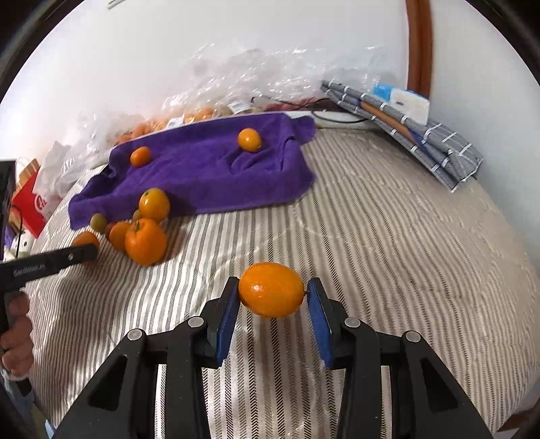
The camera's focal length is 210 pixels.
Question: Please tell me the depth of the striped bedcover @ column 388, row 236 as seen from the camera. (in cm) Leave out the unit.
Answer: 17.0

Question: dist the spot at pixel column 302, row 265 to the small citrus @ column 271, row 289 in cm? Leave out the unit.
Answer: 6.4

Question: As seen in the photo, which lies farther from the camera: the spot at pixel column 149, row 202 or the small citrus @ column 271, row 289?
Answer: spot at pixel column 149, row 202

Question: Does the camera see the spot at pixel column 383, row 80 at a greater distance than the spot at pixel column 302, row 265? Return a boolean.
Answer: true

